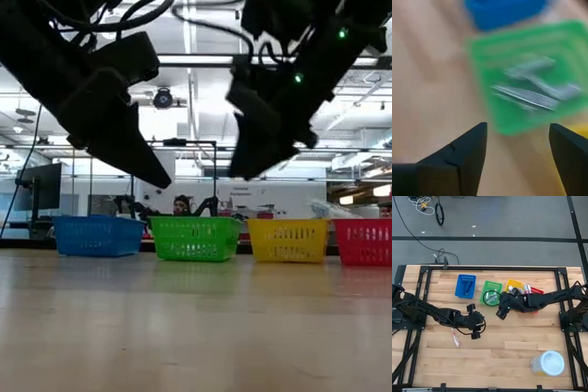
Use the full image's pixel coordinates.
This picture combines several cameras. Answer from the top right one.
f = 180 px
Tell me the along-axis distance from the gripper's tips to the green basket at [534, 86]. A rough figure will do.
12 centimeters
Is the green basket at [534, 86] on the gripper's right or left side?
right
